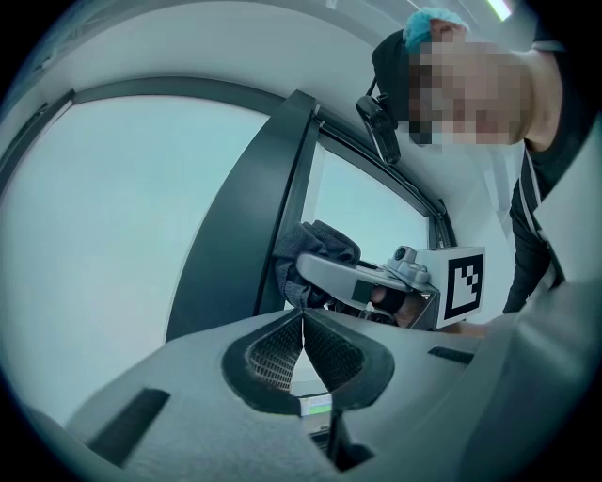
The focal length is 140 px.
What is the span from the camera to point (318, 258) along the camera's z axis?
128 mm

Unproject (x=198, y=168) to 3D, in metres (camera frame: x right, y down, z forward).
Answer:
(-0.267, -0.188, 0.300)

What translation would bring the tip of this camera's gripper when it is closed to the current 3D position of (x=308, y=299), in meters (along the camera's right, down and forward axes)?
(-0.001, 0.005, 0.022)

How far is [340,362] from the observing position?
2.56 inches

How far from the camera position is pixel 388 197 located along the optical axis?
1.819 ft

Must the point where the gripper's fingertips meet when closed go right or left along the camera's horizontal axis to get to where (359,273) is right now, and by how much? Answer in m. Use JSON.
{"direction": "right", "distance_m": 0.041}

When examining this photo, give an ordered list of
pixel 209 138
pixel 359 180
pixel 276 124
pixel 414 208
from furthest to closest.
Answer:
pixel 414 208
pixel 359 180
pixel 209 138
pixel 276 124

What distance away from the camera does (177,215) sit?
0.260 metres

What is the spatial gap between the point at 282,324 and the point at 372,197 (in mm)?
563

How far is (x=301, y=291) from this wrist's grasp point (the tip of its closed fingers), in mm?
24

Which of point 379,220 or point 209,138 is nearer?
point 209,138

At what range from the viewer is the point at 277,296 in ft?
0.520

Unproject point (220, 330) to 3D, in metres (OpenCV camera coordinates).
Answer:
(-0.048, 0.054, 0.069)

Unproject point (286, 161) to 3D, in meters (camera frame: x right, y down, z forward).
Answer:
(-0.024, -0.127, 0.212)

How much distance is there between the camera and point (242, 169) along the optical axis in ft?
0.567

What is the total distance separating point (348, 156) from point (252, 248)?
508 millimetres

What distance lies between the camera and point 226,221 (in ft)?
0.480

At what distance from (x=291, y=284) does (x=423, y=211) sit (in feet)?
2.825

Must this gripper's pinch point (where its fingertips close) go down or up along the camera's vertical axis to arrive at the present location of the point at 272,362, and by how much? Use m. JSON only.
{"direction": "down", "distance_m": 0.020}

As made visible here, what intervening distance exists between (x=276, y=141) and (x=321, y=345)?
0.283m

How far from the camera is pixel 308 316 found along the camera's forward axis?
9.5 centimetres

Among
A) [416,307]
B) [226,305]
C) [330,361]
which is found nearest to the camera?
[330,361]

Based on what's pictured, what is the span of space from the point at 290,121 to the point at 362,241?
398mm

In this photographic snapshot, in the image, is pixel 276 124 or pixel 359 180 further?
pixel 359 180

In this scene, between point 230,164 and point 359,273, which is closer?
point 359,273

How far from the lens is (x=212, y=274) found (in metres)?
0.127

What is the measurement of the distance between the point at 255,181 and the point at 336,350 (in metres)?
0.196
